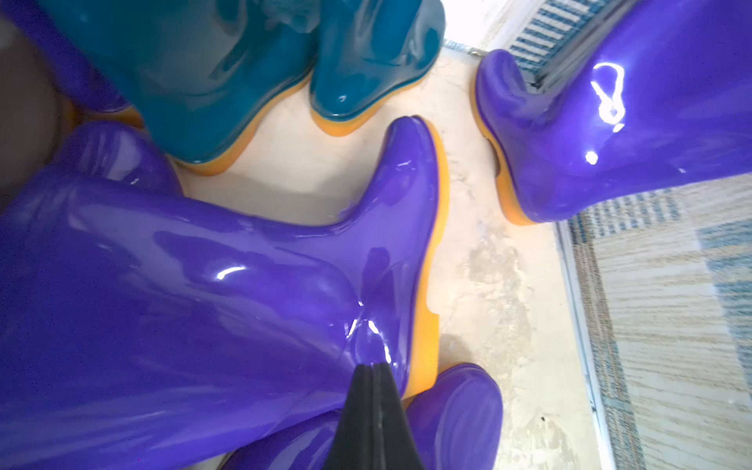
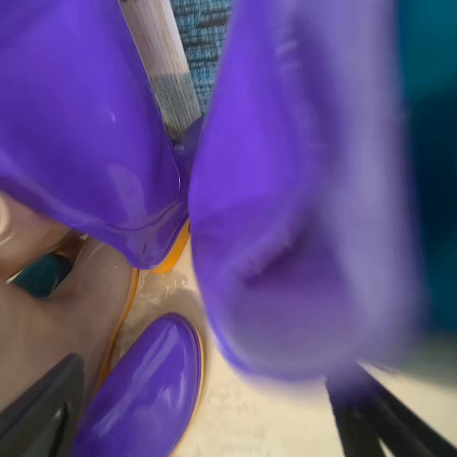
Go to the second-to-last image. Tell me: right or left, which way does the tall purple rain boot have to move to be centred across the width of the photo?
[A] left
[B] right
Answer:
[A] left
